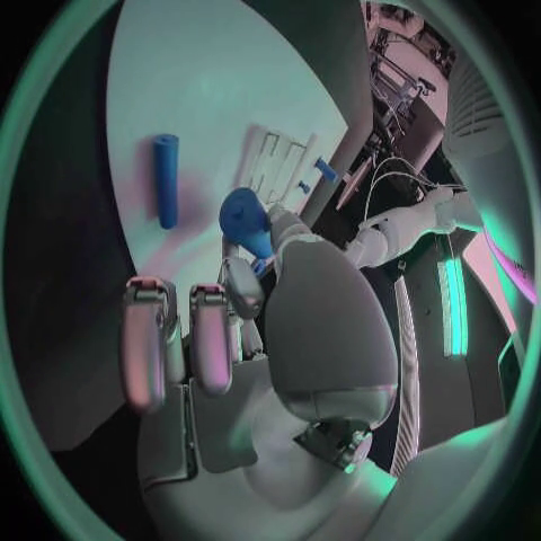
Does pixel (x=135, y=193) or pixel (x=276, y=116) sit farther from the camera? Tell me briefly. The more distant is pixel (x=276, y=116).
Which one's further back, pixel (x=192, y=251) or pixel (x=347, y=126)? Tell me briefly. Pixel (x=347, y=126) is further.
For my depth test, please say which of pixel (x=159, y=232) and pixel (x=295, y=205) is the farther object. Tell me briefly. I'd go with pixel (x=295, y=205).
Camera distance of pixel (x=295, y=120)? Tell me briefly. I'd say 134 mm.
Find the distance between pixel (x=347, y=126) and pixel (x=276, y=116). Tell me briefly. 252 mm
Find the distance between pixel (x=295, y=205) and pixel (x=159, y=232). Tell me briefly. roughly 278 mm
How much is the distance from pixel (x=135, y=193) to pixel (x=295, y=120)? Tell me briefly. I get 161 mm.
